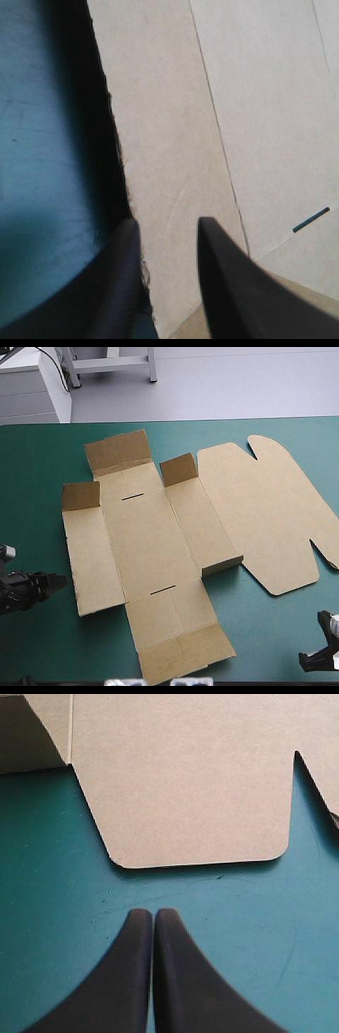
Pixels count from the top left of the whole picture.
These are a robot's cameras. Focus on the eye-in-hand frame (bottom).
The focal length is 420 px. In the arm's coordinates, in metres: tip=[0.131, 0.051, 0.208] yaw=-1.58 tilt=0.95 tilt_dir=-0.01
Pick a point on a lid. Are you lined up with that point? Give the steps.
Lid: at (216, 746)
Where the gripper would land if lowered vertically: (145, 1020)
Error right in the picture ≈ 0.056 m
Error up in the picture ≈ 0.209 m
Picture right, in the arm's axes = (cos(yaw), sin(yaw)) = (cos(-1.58), sin(-1.58)) = (-0.009, -1.000)
Picture up, in the arm's axes = (-sin(yaw), cos(yaw)) = (1.000, -0.009)
Move = error right × picture right + error up × picture up = 0.056 × (-0.009, -1.000) + 0.209 × (1.000, -0.009) = (0.208, -0.058) m
Target = tip + move = (0.131, 0.051) + (0.208, -0.058) = (0.339, -0.007) m
Distance to move = √(0.208² + (-0.058)²) = 0.216 m
Lined up (within 0.02 m)? 0.216 ≥ 0.02, so no
